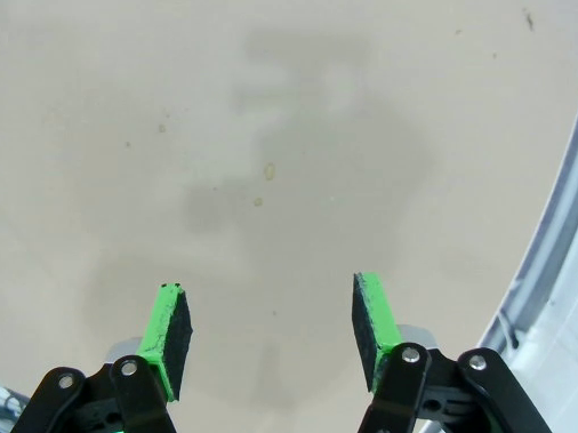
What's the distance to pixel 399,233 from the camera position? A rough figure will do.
Approximately 305 millimetres.
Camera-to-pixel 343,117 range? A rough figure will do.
273 millimetres or so.
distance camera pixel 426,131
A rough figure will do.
It's 281 millimetres away.
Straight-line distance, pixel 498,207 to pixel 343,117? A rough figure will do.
I'd say 149 millimetres.
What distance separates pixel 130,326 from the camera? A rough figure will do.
Around 310 millimetres.
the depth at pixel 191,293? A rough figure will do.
Pixel 191,293 sits about 305 millimetres away.
